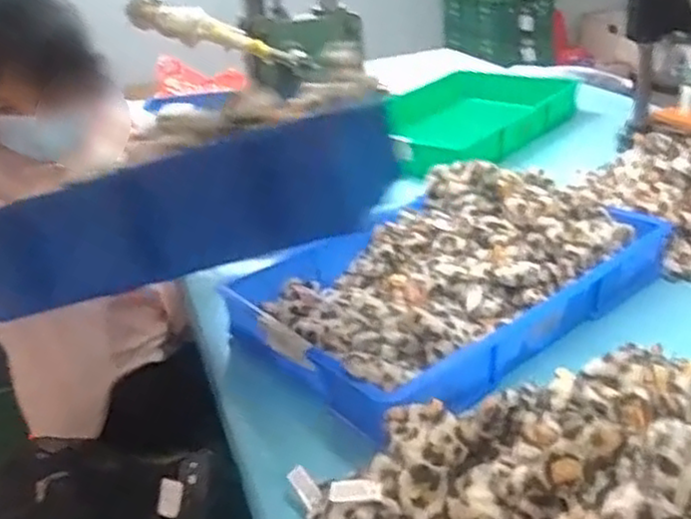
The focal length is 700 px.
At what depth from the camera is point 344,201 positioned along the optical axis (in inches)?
30.00

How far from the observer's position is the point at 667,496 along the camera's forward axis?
0.43m

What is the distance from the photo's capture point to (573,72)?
2.16 metres

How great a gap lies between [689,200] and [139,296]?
907mm

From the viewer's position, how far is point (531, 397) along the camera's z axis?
2.196ft

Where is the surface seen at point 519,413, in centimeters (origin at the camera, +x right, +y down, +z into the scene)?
(16.5, 14.6, 65.8)

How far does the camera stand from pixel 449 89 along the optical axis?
173.5 cm

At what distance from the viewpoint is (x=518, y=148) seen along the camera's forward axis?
1654 millimetres

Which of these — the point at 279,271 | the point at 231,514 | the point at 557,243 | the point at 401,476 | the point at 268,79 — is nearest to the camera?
the point at 401,476

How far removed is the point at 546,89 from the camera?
173.2 cm

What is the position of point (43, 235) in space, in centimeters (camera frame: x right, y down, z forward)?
(-28.2, -2.3, 65.6)

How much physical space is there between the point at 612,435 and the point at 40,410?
926 millimetres

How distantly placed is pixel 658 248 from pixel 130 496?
818 millimetres

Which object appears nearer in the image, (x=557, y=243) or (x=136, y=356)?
(x=557, y=243)

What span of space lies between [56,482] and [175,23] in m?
0.65

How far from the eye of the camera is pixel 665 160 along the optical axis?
1.19 m

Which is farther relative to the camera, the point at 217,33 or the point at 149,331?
the point at 149,331

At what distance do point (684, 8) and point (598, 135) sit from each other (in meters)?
0.34

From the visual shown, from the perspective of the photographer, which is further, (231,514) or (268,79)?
(268,79)

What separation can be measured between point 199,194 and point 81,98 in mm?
466

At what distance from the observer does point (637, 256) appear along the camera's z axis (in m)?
0.99

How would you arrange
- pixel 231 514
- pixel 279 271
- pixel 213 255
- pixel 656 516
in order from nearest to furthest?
1. pixel 656 516
2. pixel 213 255
3. pixel 231 514
4. pixel 279 271

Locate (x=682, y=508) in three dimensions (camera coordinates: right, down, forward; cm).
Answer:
(21.2, 15.6, 43.5)
